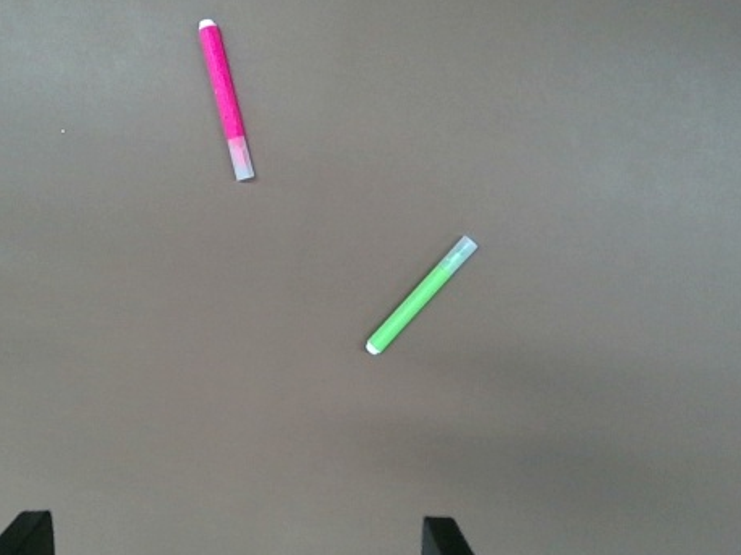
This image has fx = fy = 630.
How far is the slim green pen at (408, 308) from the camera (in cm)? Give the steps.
Real size ≈ 13.4 cm
Endpoints: (368, 352), (473, 239)
Apparent size = √((473 - 368)² + (352 - 239)²) = 154 px
Depth = focal length × real size / apparent size = 630 × 13.4 / 154 = 54.8 cm
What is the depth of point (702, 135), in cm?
51.9
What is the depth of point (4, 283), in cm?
57.8
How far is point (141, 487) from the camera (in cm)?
61.7
